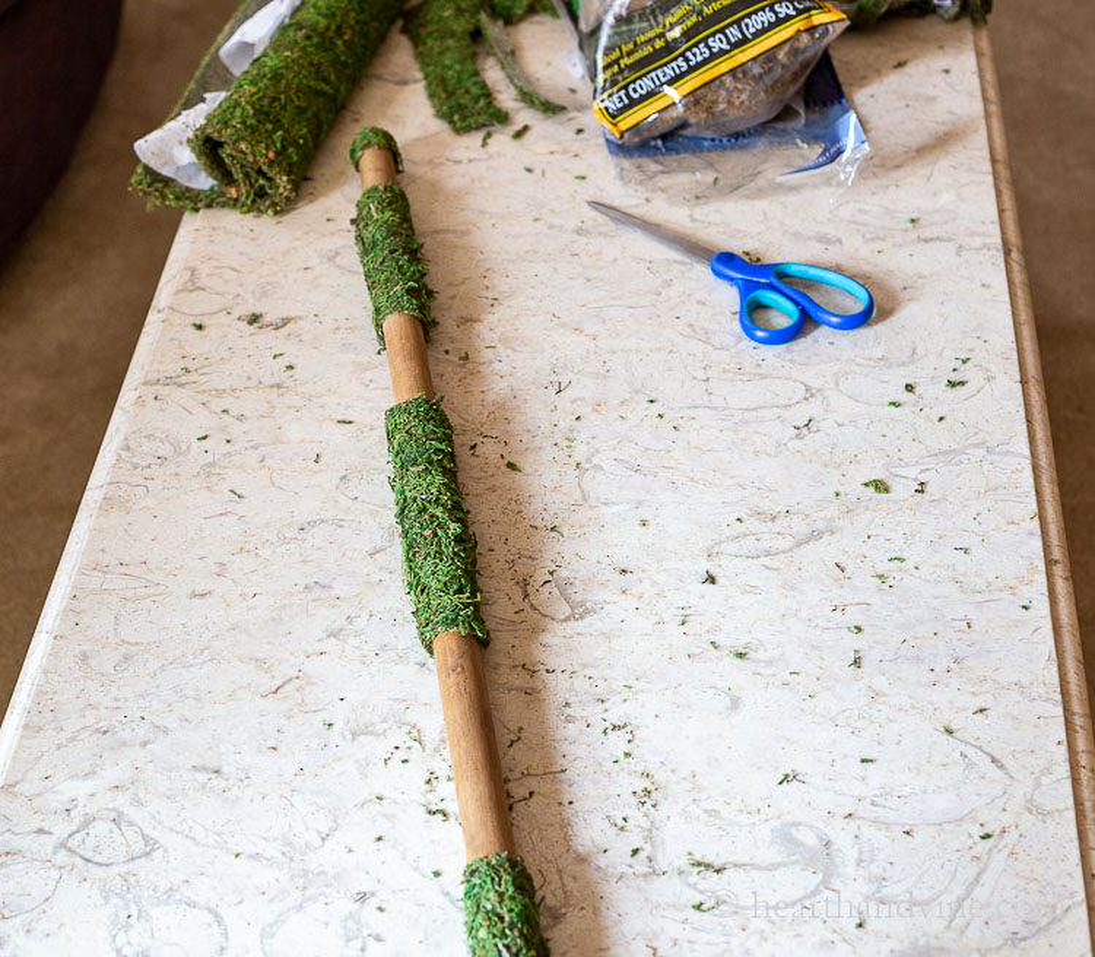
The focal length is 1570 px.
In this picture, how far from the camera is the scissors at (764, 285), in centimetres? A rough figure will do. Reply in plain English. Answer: The estimated depth of the scissors at (764, 285) from the camera is 101 centimetres.
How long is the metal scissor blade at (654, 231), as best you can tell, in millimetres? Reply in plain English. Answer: The longest visible dimension of the metal scissor blade at (654, 231) is 92 millimetres.
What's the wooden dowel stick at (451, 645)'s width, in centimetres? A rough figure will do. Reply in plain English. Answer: The wooden dowel stick at (451, 645) measures 2 centimetres across.
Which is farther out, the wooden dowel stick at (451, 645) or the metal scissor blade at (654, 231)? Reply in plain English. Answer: Comparing how far the wooden dowel stick at (451, 645) and the metal scissor blade at (654, 231) are from the camera, the farther is the metal scissor blade.
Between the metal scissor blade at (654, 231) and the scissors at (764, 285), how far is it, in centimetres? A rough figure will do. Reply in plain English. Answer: The distance of the scissors at (764, 285) from the metal scissor blade at (654, 231) is about 9 centimetres.
